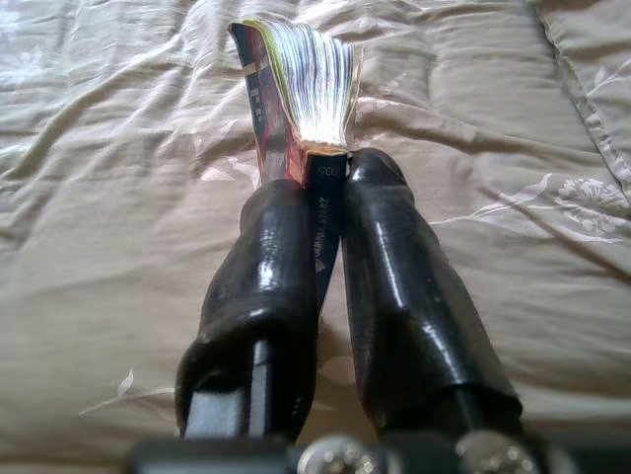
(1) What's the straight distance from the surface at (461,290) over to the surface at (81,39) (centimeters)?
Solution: Straight line: 56.7 centimetres.
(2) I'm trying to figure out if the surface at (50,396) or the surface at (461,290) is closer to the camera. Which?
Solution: I'd say the surface at (461,290).
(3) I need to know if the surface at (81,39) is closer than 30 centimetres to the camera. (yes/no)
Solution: no
